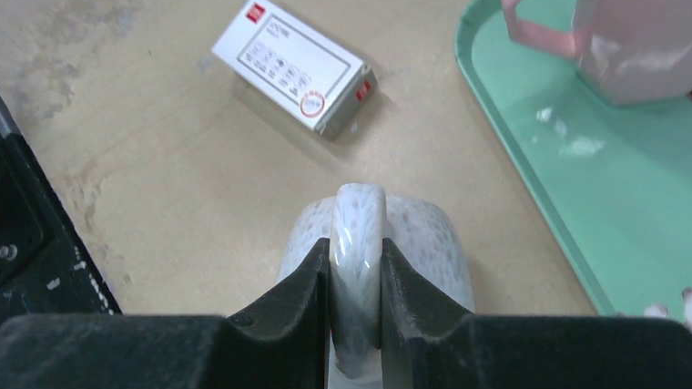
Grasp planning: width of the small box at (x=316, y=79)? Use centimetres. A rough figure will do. 5 cm
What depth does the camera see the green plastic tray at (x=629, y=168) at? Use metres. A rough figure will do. 0.23 m
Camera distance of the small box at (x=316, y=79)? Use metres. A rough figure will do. 0.26 m
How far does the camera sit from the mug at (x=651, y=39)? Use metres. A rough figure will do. 0.16 m
